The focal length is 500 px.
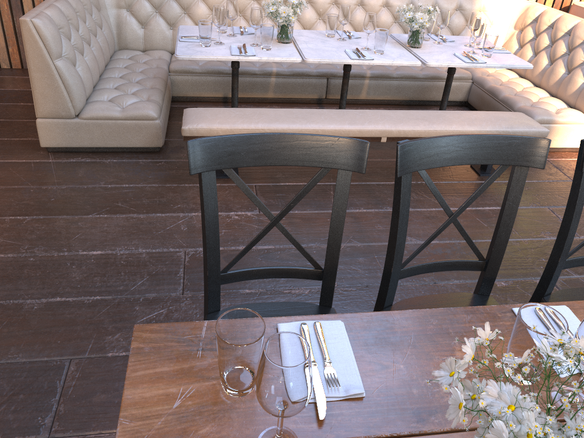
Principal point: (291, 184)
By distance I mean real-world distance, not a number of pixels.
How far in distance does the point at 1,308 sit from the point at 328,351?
165 centimetres

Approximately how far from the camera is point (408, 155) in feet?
4.48

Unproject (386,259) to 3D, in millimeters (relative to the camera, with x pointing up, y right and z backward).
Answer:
(-225, 288, -1530)

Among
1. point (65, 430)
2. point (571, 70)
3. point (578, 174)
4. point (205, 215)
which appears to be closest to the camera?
point (205, 215)

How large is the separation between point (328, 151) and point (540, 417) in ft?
2.59

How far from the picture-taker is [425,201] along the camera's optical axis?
10.2ft

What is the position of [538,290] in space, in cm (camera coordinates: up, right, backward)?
(-36, 84, -172)

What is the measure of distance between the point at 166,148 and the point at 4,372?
1.89m

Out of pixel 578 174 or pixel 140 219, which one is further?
pixel 140 219

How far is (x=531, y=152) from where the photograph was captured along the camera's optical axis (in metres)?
1.46

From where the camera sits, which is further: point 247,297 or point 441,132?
point 441,132

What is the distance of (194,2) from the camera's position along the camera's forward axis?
4366 mm

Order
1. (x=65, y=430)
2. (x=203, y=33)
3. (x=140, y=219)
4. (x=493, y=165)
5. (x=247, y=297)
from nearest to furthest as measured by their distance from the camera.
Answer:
(x=65, y=430) → (x=247, y=297) → (x=140, y=219) → (x=203, y=33) → (x=493, y=165)

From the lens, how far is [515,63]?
3495 mm

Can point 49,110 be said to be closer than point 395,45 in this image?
Yes

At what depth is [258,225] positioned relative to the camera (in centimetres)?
275

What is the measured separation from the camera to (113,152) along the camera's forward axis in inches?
132

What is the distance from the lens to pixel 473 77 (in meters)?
4.50

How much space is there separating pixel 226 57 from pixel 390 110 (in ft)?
3.62

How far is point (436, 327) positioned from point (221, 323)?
1.71 feet

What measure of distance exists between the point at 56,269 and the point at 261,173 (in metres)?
1.37

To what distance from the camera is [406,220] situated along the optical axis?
146cm

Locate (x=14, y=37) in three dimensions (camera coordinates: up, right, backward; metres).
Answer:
(1.31, -2.48, -4.50)
